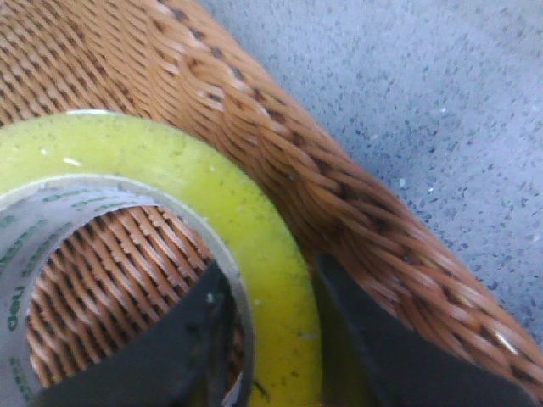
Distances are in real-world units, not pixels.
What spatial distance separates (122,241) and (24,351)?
0.187ft

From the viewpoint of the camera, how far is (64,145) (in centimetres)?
9.8

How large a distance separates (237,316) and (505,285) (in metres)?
0.119

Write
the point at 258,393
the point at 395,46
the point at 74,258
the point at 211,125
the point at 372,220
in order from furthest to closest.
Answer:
1. the point at 395,46
2. the point at 74,258
3. the point at 211,125
4. the point at 372,220
5. the point at 258,393

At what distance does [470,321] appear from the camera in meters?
0.104

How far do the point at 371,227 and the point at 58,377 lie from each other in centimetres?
13.4

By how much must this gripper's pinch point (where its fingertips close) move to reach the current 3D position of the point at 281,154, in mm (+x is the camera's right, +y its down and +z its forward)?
(3, -43, 12)

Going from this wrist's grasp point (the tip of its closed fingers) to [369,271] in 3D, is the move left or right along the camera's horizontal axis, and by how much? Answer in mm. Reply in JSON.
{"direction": "right", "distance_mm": 29}

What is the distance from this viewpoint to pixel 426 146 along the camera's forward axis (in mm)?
186

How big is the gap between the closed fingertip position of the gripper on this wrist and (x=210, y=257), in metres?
0.057

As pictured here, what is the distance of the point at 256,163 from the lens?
14.2 centimetres

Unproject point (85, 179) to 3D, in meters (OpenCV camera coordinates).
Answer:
(-0.044, -0.002, 0.099)

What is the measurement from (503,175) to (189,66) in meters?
0.135

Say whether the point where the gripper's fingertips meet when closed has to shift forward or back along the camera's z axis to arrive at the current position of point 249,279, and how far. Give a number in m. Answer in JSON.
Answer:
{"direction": "back", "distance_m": 0.020}

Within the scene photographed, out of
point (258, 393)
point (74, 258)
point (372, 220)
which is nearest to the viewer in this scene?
point (258, 393)

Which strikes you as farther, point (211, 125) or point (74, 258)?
point (74, 258)

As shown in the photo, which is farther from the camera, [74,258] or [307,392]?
[74,258]

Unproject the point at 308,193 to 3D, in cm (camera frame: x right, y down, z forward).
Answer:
(1.1, 0.2, 12.7)

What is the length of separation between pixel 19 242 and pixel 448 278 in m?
0.119

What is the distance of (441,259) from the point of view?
108mm

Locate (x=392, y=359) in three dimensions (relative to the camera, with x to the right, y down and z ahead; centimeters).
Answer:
(1.8, 2.6, 6.4)

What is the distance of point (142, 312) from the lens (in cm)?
16.6

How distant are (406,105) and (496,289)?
0.086m

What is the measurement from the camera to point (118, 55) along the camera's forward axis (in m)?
0.186

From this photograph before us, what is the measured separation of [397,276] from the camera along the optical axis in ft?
0.371

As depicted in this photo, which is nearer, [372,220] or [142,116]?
[372,220]

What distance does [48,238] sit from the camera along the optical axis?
130mm
